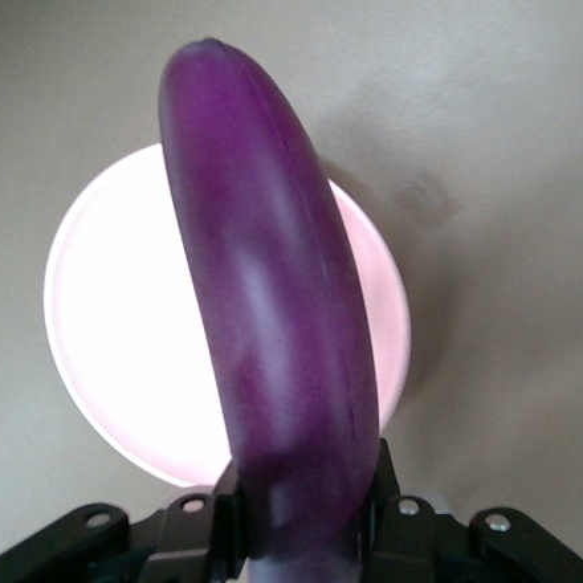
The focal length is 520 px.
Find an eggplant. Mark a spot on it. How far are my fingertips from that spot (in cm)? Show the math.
Where the fingertips would meet: at (313, 464), depth ≈ 16.4 cm
Eggplant: at (269, 257), depth ≈ 10.5 cm
Ahead = object depth - fingertip depth = 10.5 - 16.4 = -5.9 cm
Right of the fingertips ≈ -0.5 cm
Down from the fingertips ≈ -6.5 cm
Total distance = √(ahead² + right² + down²) = √((-5.9)² + (-0.5)² + (-6.5)²) = 8.8 cm
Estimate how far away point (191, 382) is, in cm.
29.9
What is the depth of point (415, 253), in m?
0.275
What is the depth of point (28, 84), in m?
0.283
